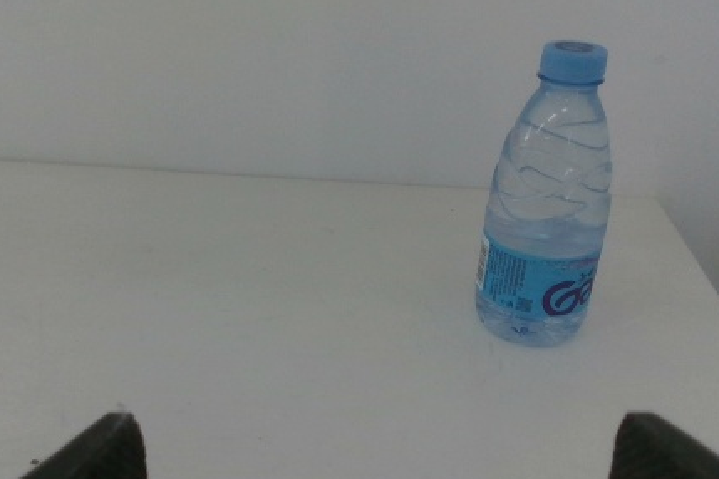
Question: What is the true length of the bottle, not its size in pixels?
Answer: Taking its longest dimension, the bottle measures about 16.4 centimeters.

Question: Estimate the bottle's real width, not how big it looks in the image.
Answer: The bottle measures 6.3 centimeters across.

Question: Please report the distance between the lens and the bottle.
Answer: The camera is separated from the bottle by 38.8 centimeters.

